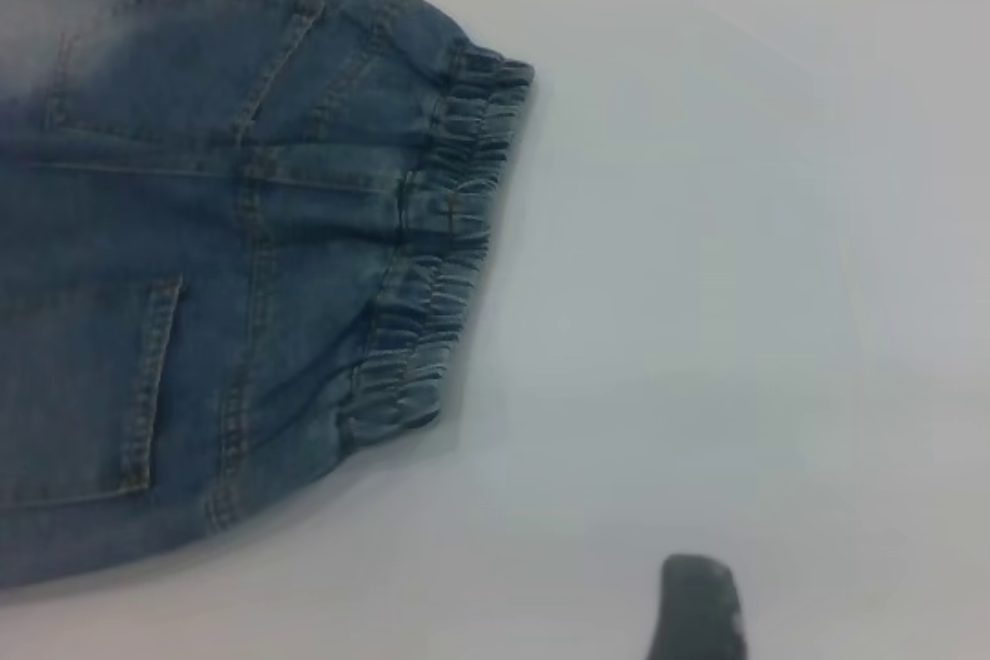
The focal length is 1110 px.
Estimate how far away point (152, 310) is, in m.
0.505
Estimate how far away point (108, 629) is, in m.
0.428
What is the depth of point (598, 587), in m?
0.417
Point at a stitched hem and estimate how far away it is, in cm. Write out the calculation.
Position in the image: (443, 205)
Opposite edges: (397, 244), (480, 266)
Apparent span = √((480 - 397)² + (266 - 244)²) = 86 px
Actual span ≈ 4.0 cm
Depth = focal length · actual span / apparent span = 1110 · 4.0 / 86 = 51.6 cm
